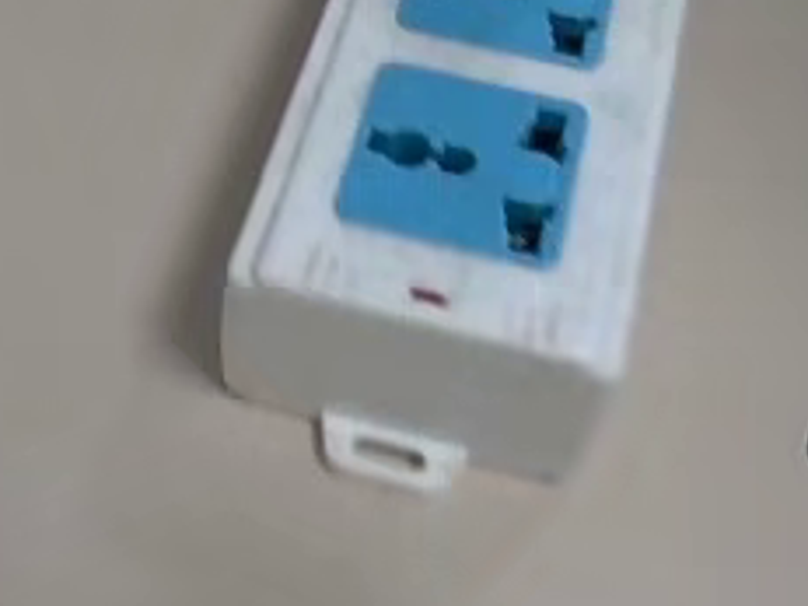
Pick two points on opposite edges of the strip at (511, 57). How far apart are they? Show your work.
Physical span ~ 5.2 cm
Endpoints: (325, 6), (669, 101)
Span in pixels = sqrt((669 - 325)**2 + (101 - 6)**2) = 357 px
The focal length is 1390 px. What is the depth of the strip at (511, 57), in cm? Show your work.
Depth = focal length * physical span / span in pixels = 1390 * 5.2 / 357 = 20.2 cm
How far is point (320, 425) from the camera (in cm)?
19.9
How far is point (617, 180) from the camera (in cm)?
19.0
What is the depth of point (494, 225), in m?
0.185
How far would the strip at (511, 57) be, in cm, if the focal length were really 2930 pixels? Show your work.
Depth = focal length * physical span / span in pixels = 2930 * 5.2 / 357 = 42.7 cm
